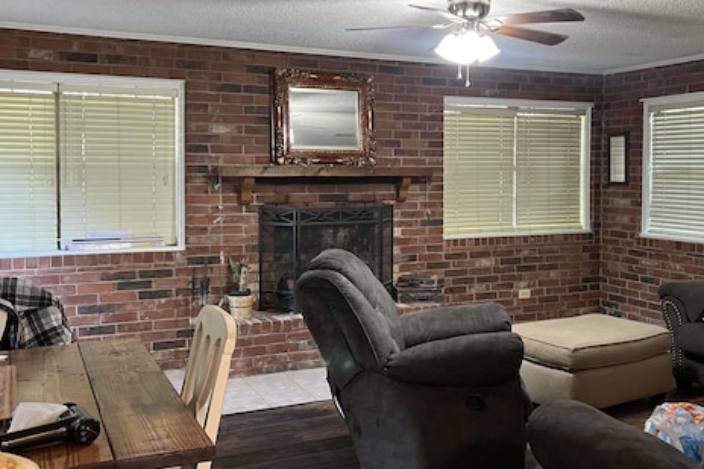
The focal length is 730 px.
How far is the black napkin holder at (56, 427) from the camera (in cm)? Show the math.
Opposite edges: (0, 435), (101, 426)
True size ~ 22.6 cm
Apparent size = sqrt((101 - 0)**2 + (435 - 426)**2) = 101 px
Distance = focal length * true size / apparent size = 730 * 22.6 / 101 = 163.3 cm
